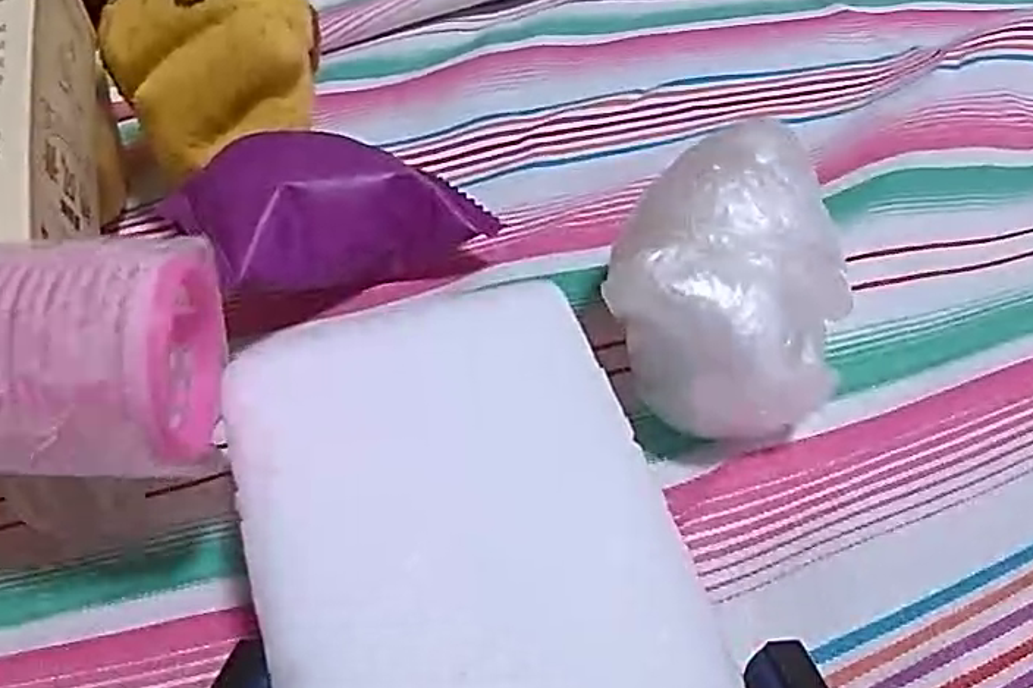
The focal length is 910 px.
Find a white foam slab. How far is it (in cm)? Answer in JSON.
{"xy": [477, 612], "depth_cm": 11.1}
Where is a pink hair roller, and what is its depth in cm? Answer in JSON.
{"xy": [16, 361], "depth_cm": 10.6}
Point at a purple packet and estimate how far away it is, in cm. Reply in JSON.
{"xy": [322, 222], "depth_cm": 17.7}
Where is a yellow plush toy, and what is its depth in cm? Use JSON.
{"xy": [214, 55], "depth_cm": 19.1}
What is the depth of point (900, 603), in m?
0.13
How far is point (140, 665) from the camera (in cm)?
13.1
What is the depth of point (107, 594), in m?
0.14
